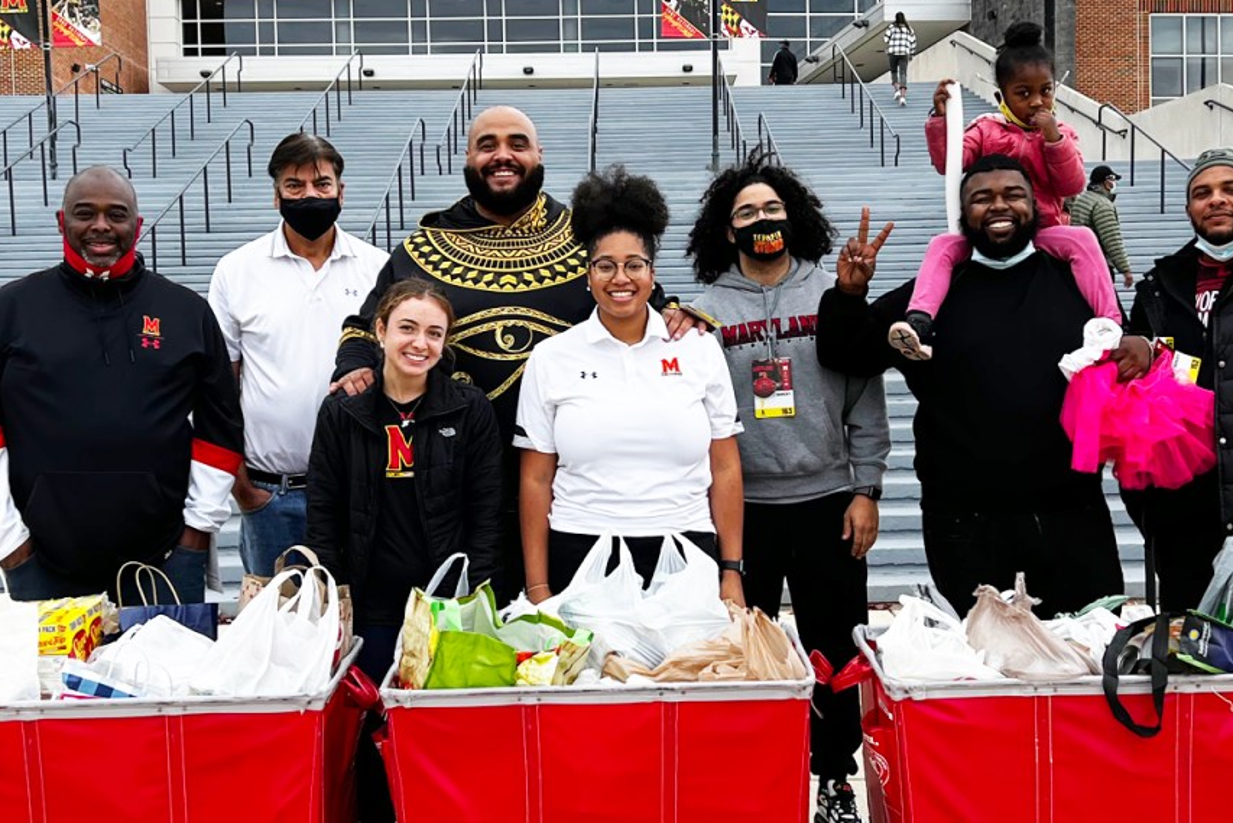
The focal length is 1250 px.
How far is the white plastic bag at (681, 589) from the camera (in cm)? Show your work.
Endpoints: (666, 536), (711, 638)
Real span ~ 28.1 cm
Span in the image = sqrt((711 - 666)**2 + (638 - 536)**2) = 111 px
Distance = focal length * real span / span in the image = 1250 * 28.1 / 111 = 316.4 cm
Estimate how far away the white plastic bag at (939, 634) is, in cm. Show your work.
Endpoints: (880, 668), (996, 668)
Real span ~ 27.7 cm
Span in the image = 996 - 880 = 116 px
Distance = focal length * real span / span in the image = 1250 * 27.7 / 116 = 298.5 cm
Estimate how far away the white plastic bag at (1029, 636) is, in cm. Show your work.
Endpoints: (979, 586), (1061, 679)
Real span ~ 30.0 cm
Span in the image = sqrt((1061 - 979)**2 + (679 - 586)**2) = 124 px
Distance = focal length * real span / span in the image = 1250 * 30.0 / 124 = 302.4 cm
